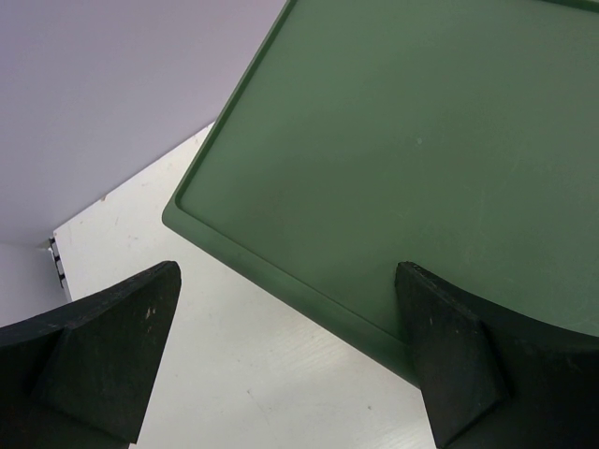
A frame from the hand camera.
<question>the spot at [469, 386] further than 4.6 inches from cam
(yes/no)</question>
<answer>no</answer>
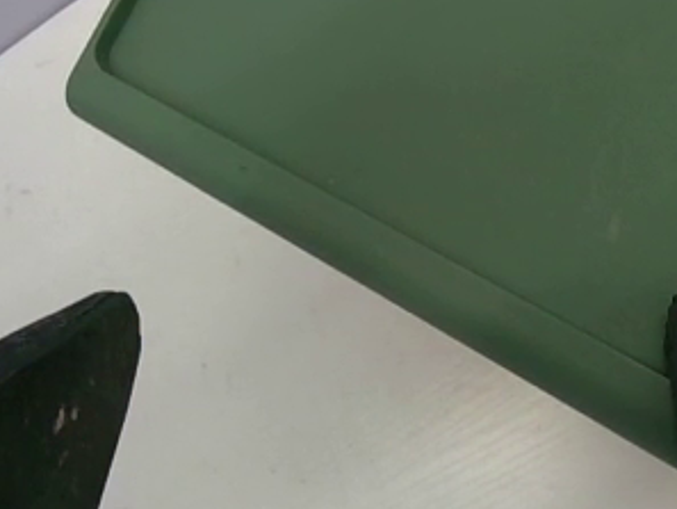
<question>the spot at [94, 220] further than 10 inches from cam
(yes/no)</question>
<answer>yes</answer>
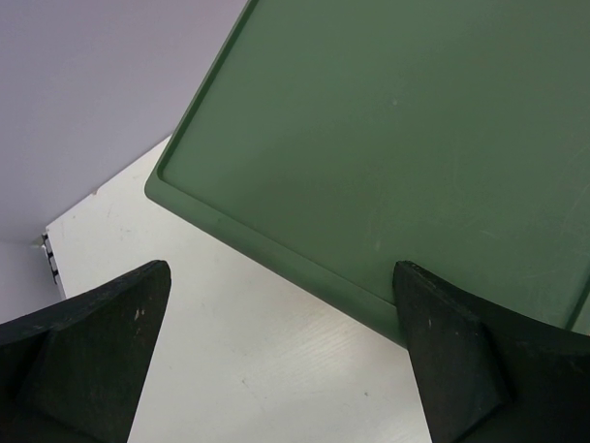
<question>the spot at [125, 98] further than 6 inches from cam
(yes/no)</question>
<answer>yes</answer>
